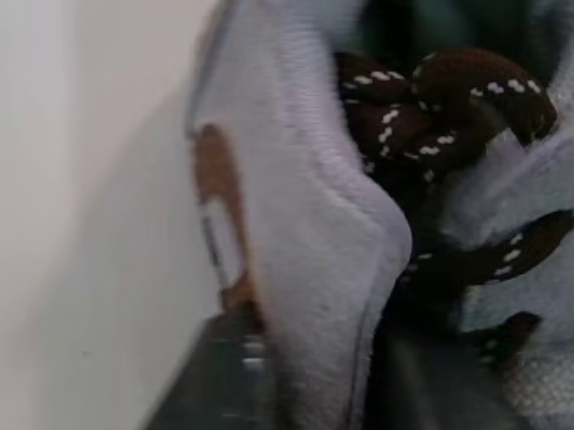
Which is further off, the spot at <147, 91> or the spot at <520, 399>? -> The spot at <147, 91>
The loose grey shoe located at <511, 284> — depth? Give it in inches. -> 3.2 inches
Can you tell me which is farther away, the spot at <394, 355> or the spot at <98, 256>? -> The spot at <98, 256>
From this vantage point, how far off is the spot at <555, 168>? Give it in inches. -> 3.0 inches
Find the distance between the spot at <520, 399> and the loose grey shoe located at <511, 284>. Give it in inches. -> 0.6 inches
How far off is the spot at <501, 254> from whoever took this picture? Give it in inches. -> 3.2 inches
